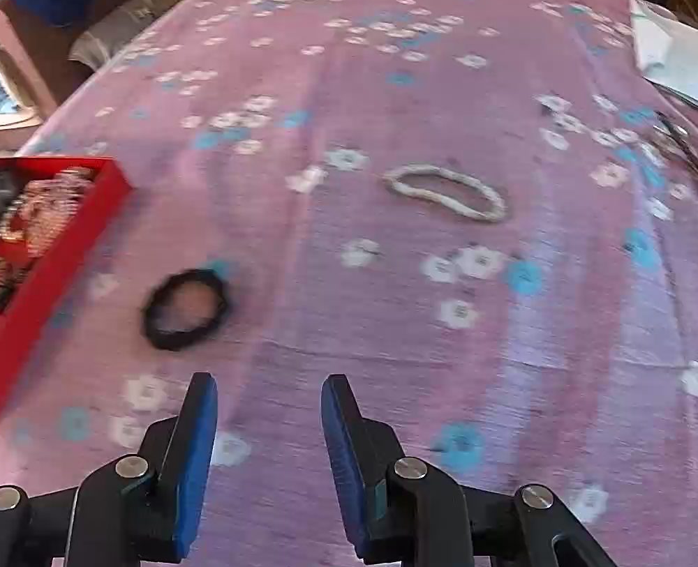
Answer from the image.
range to pixel (63, 66) (cm) = 137
pixel (510, 141) camera distance (cm) = 28
pixel (74, 109) to pixel (468, 481) depth separation (cm) = 26
pixel (552, 373) observed depth (cm) = 19
depth of pixel (599, 342) (cm) = 20
pixel (526, 360) camera distance (cm) = 20
distance from pixel (552, 373) to pixel (74, 109) (cm) = 56
